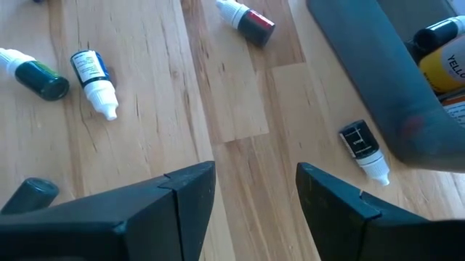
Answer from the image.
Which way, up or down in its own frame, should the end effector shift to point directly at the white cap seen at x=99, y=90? up
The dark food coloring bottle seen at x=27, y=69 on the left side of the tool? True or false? true
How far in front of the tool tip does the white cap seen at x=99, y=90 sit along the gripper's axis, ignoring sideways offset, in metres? 0.058 m
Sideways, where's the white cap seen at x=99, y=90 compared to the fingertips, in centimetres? left: 10.2 cm
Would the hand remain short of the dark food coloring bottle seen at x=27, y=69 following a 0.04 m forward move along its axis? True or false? true
